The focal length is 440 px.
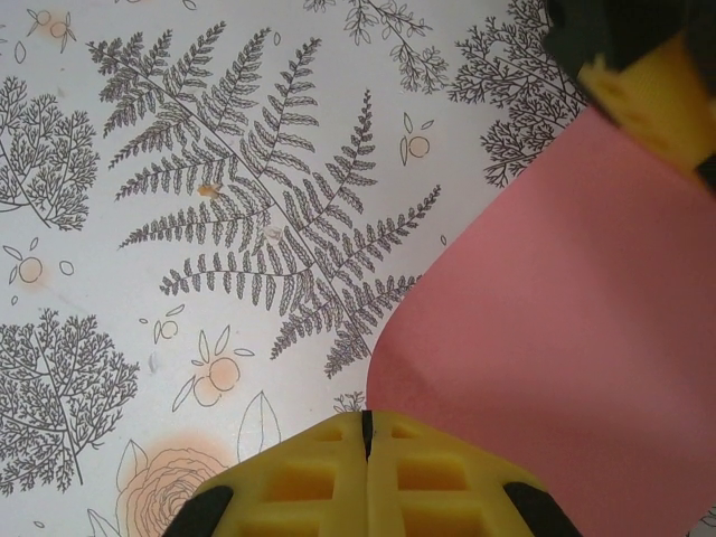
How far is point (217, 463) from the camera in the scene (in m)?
0.14

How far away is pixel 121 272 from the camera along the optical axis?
15.1cm

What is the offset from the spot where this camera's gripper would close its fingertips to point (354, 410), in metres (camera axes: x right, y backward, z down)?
(-0.003, -0.044, 0.009)

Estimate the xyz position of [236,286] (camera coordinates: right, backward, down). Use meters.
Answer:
(-0.042, -0.147, 0.006)

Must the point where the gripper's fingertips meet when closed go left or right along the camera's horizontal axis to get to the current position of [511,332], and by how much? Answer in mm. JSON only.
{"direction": "right", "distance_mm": 39}

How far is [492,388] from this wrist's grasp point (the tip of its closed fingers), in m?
0.04

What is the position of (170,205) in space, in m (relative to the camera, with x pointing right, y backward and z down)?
(-0.068, -0.154, -0.022)

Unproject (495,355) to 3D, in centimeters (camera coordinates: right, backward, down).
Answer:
(3.6, -11.6, 2.3)

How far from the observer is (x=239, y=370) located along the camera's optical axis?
5.60 inches

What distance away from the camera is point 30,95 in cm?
16.7

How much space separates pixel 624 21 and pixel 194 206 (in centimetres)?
13.3

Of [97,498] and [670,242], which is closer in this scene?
[670,242]

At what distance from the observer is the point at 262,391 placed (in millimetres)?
141

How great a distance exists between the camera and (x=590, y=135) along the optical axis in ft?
0.44

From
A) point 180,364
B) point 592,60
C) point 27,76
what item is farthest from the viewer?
point 27,76

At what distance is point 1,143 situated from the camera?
16.4 centimetres

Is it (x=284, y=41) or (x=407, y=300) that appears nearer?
(x=407, y=300)

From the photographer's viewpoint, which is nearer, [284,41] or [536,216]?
[536,216]

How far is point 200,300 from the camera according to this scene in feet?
0.48

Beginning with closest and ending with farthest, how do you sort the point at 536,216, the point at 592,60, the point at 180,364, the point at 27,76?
the point at 592,60 → the point at 536,216 → the point at 180,364 → the point at 27,76

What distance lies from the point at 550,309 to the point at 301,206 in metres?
0.09

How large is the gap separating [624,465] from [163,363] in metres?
0.14

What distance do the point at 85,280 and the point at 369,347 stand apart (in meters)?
0.10

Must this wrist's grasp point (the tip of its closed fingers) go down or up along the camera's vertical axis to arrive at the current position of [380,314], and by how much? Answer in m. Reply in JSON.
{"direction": "up", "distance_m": 0.021}

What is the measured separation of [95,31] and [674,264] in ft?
0.70

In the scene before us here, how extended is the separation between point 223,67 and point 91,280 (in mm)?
90

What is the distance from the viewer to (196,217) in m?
0.15
